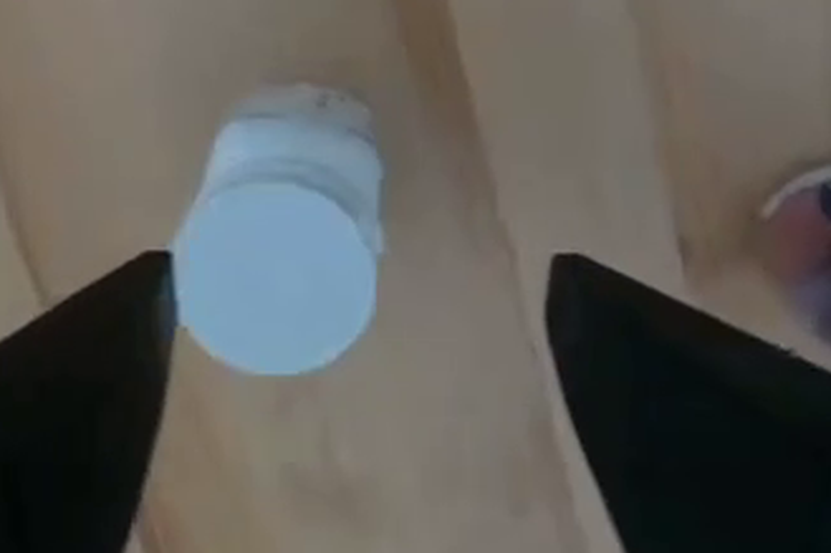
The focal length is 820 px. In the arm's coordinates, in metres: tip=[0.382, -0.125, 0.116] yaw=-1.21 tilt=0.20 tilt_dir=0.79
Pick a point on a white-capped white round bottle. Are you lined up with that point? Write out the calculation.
White-capped white round bottle: pixel (281, 241)
Where the gripper would land: (376, 248)
Offset right in the picture ≈ -0.016 m
Offset up in the picture ≈ 0.001 m
Picture right, in the arm's axes = (cos(yaw), sin(yaw)) = (cos(-1.21), sin(-1.21)) = (0.353, -0.936)
Picture up, in the arm's axes = (-sin(yaw), cos(yaw)) = (0.936, 0.353)
Move = offset right × picture right + offset up × picture up = -0.016 × (0.353, -0.936) + 0.001 × (0.936, 0.353) = (-0.005, 0.015) m
Goal = tip + move = (0.382, -0.125) + (-0.005, 0.015) = (0.377, -0.110) m
Length of the move = √((-0.005)² + 0.015²) = 0.016 m
Lined up (within 0.02 m)? 0.016 < 0.02, so yes
